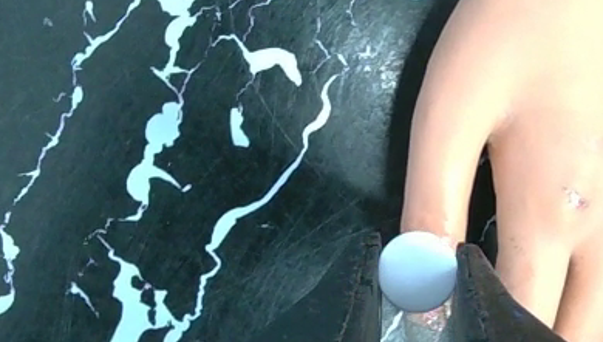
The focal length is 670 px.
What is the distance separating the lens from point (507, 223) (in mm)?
164

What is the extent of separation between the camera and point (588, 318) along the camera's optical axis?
0.172 meters

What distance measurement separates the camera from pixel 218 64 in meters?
0.188

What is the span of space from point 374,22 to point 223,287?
3.39 inches

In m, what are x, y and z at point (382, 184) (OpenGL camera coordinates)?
(0.024, -0.004, -0.193)

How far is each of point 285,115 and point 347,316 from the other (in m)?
0.100

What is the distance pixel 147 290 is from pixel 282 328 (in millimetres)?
108

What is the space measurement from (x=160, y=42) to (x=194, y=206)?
4.5 cm

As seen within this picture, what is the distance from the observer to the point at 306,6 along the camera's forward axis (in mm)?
186

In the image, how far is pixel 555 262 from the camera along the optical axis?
16.3 cm

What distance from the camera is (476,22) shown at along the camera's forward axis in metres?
0.157

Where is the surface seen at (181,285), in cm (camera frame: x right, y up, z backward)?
(-3.3, -3.2, -19.7)

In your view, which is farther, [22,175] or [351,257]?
[22,175]

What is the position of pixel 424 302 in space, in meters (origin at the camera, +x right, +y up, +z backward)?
(0.023, -0.025, -0.125)

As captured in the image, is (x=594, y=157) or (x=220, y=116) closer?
(x=594, y=157)

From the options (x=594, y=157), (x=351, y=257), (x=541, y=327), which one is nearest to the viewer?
(x=541, y=327)

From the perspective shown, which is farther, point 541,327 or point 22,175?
point 22,175

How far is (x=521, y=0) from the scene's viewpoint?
0.497 feet

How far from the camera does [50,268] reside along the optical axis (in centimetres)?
19.6

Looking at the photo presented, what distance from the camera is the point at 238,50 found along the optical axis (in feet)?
0.615

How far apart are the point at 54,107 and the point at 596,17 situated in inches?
5.51

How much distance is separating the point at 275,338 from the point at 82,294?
0.389 feet

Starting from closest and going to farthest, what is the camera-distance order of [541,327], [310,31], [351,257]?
[541,327]
[351,257]
[310,31]
